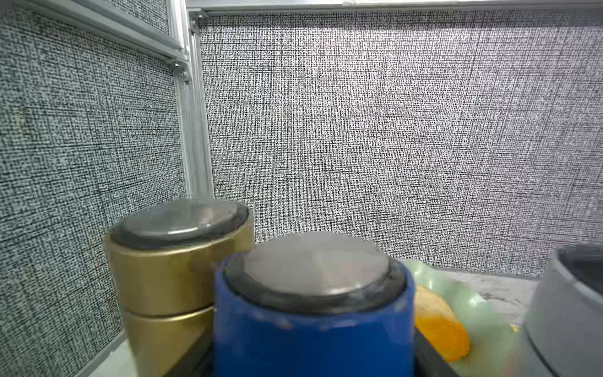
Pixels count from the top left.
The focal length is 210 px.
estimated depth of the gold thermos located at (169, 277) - 3.2 inches
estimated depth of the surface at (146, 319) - 3.4 inches
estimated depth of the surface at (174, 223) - 3.6 inches
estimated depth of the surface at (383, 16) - 14.9 inches
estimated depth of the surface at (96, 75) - 11.5 inches
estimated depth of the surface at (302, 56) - 16.2 inches
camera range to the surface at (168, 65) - 16.1 inches
